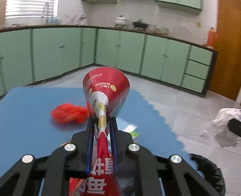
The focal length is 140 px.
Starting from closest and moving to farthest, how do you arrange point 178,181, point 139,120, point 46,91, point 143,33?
point 178,181 → point 139,120 → point 46,91 → point 143,33

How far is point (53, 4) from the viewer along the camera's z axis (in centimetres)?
178.6

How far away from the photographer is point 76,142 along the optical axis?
0.081 meters

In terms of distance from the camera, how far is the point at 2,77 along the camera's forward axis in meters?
1.080

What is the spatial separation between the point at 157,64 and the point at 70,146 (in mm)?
2248

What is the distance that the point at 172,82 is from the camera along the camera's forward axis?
84.90 inches

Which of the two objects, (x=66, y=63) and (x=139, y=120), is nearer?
(x=139, y=120)

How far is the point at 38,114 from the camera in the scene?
0.362m

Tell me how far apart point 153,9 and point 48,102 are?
268.7 cm

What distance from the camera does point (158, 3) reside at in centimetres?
194.6

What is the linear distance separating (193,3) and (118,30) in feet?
4.684

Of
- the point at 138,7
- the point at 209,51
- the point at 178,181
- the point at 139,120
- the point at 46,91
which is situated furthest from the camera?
the point at 138,7

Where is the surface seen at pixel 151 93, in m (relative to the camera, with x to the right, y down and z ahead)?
(0.434, -0.055, 1.866)

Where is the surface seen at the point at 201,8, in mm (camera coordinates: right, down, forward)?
(1353, -1349, 1563)

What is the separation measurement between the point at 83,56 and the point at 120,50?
25.96 inches

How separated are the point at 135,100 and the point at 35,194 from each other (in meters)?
0.483

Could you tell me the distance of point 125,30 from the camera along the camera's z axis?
2.151 m

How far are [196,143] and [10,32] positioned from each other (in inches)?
84.76

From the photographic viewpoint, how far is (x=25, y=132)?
287 millimetres

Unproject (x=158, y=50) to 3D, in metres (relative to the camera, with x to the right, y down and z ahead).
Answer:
(0.631, -0.748, 2.052)

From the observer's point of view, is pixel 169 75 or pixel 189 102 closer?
pixel 189 102

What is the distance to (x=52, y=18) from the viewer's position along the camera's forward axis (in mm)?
1888

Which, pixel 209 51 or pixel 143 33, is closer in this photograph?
pixel 209 51
